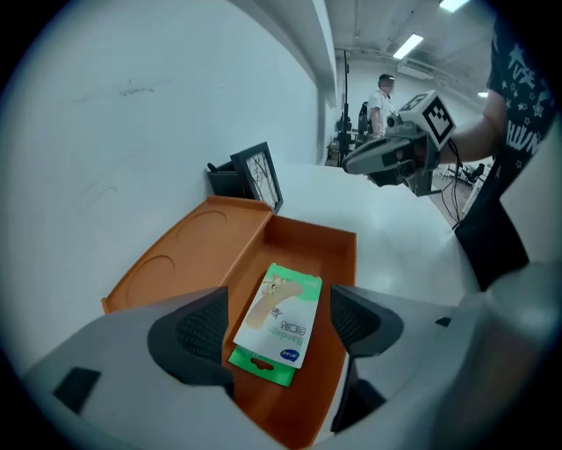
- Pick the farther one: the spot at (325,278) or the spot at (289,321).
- The spot at (325,278)
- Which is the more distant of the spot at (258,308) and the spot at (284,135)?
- The spot at (284,135)
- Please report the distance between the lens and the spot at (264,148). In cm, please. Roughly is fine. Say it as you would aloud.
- Twenty-six centimetres
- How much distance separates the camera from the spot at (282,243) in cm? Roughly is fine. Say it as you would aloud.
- Twenty-four centimetres
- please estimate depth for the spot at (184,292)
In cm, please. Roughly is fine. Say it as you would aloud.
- Twelve centimetres
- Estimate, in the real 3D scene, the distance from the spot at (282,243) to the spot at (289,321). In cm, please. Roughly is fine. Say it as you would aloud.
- Thirteen centimetres
